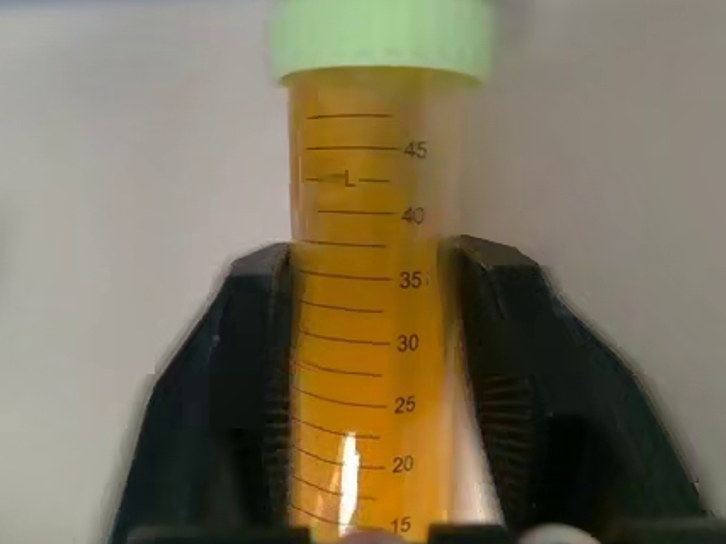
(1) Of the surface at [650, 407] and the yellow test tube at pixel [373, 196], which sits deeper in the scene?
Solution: The yellow test tube at pixel [373, 196] is more distant.
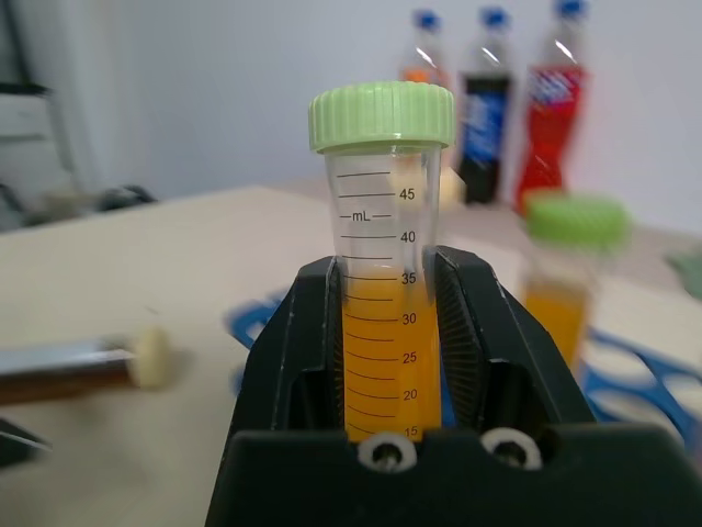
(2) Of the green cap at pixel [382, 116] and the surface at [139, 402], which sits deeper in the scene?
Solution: The surface at [139, 402] is more distant.
